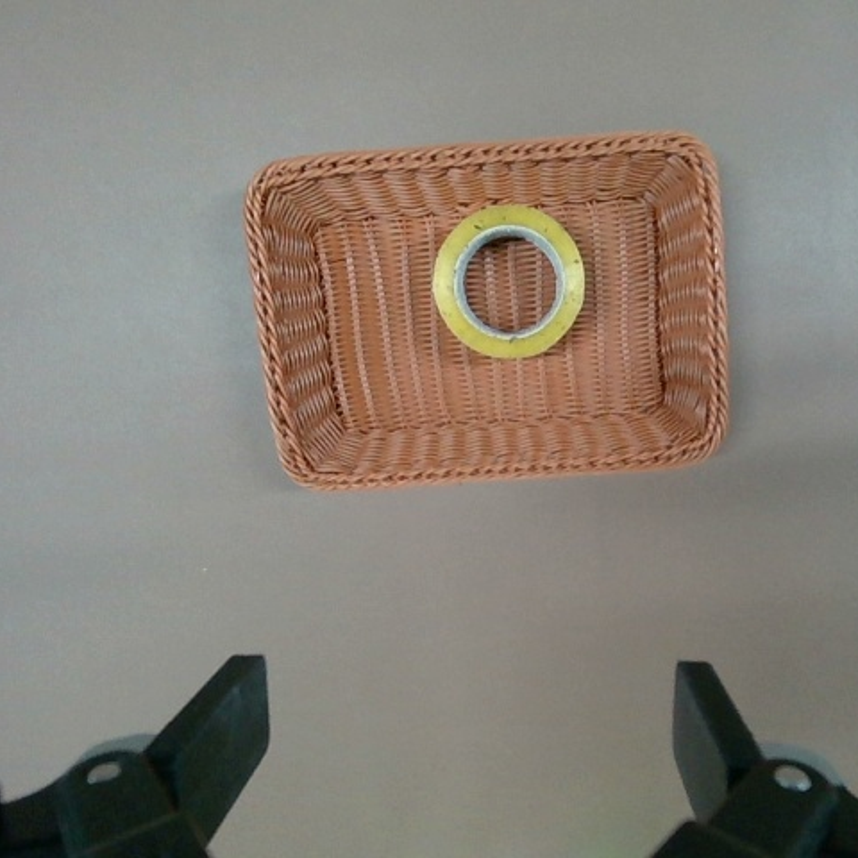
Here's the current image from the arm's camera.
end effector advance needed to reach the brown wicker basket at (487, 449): 16 inches.
